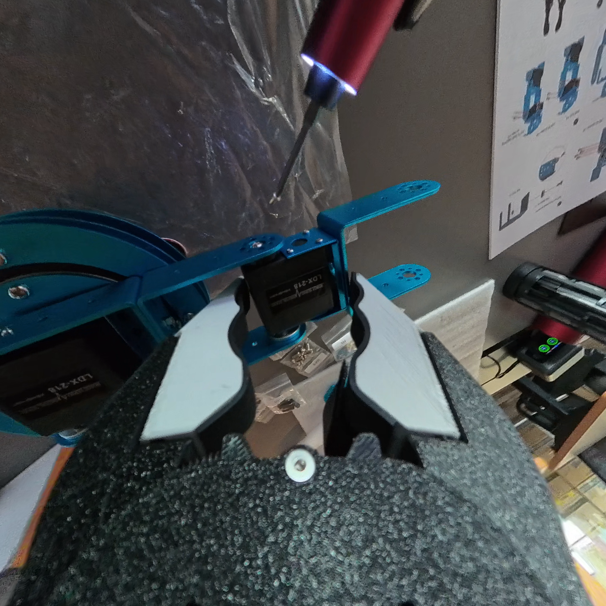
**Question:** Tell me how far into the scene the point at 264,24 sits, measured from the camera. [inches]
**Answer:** About 5.6in.

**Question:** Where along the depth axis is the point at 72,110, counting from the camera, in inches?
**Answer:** About 5.2in.

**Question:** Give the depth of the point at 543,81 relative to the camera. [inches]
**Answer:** About 8.7in.

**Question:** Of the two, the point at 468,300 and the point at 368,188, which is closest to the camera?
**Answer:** The point at 368,188.

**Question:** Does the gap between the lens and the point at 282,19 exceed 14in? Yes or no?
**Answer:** No.

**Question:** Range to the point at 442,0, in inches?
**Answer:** About 6.6in.

